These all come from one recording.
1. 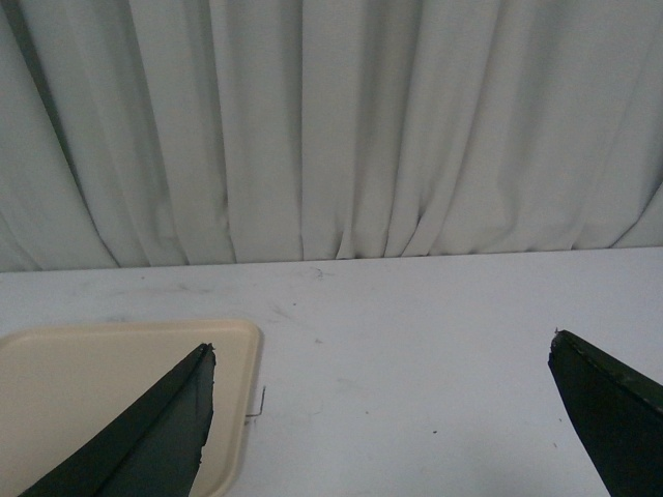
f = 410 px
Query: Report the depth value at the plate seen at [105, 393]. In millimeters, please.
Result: 418 mm
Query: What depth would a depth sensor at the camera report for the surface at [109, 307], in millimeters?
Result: 545 mm
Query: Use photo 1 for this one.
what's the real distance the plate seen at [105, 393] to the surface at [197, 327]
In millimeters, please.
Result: 119 mm
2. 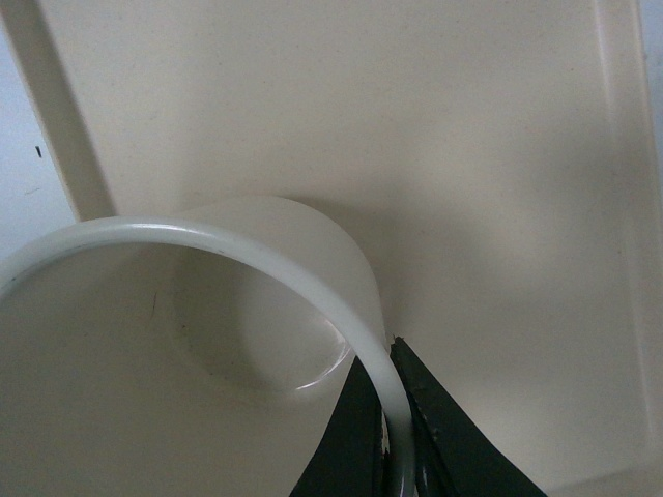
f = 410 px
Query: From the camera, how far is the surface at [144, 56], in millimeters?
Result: 153 mm
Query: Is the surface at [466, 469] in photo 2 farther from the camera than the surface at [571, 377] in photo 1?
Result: no
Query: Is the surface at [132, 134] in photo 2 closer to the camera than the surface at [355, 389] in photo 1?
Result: yes
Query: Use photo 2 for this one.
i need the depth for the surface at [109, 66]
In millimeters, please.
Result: 153 mm
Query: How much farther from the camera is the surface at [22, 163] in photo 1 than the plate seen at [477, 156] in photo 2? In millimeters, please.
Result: 340 mm
